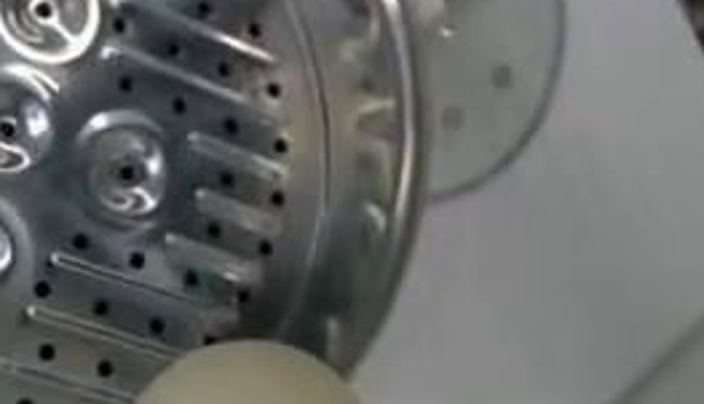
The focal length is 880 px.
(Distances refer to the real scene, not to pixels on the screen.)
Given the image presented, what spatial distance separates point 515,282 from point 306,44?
11.80 inches

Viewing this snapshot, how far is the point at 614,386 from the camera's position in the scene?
2.189ft

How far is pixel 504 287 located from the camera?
24.77 inches

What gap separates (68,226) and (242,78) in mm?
102

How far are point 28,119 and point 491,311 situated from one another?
37.7 centimetres

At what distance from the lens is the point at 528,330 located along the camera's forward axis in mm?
635

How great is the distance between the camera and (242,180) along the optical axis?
37.8cm

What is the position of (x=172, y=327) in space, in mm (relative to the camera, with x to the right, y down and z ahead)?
(-74, 52, 353)

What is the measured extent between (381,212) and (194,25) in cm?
11.7

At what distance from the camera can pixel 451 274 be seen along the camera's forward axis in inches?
23.95

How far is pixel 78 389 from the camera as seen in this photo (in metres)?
0.328

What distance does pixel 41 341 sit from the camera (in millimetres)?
324

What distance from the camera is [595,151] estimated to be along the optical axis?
0.688 m

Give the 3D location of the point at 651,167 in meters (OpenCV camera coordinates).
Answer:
(0.220, -0.023, 0.713)

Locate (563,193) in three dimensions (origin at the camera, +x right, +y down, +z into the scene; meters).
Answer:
(0.147, -0.004, 0.668)

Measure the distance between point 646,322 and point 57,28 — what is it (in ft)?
1.661

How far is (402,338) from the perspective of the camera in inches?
22.92

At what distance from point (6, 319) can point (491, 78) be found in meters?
0.416
